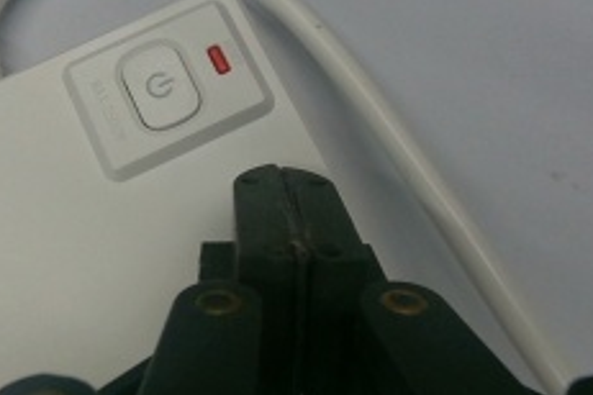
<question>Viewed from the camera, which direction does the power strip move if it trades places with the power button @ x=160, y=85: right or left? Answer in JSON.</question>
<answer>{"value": "right"}</answer>
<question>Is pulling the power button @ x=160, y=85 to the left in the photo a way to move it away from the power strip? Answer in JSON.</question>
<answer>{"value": "no"}</answer>
